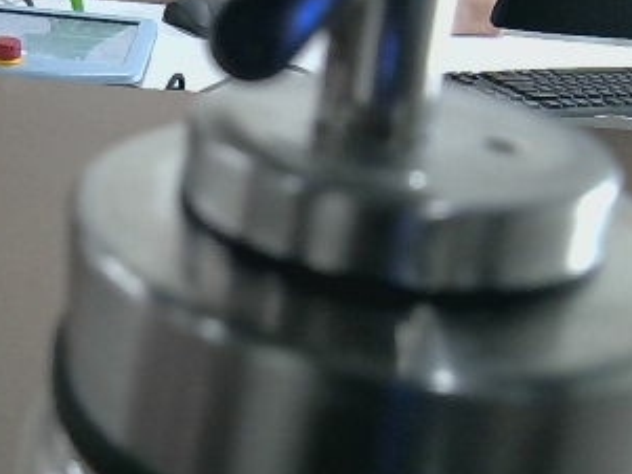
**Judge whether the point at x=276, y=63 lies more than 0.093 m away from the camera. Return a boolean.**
True

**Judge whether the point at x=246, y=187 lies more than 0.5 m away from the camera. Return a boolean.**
False

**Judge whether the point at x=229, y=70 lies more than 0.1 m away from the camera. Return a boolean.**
True

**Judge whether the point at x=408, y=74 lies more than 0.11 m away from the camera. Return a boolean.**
True

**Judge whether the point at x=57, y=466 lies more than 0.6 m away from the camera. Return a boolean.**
False

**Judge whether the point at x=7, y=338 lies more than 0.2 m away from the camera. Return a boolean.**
True

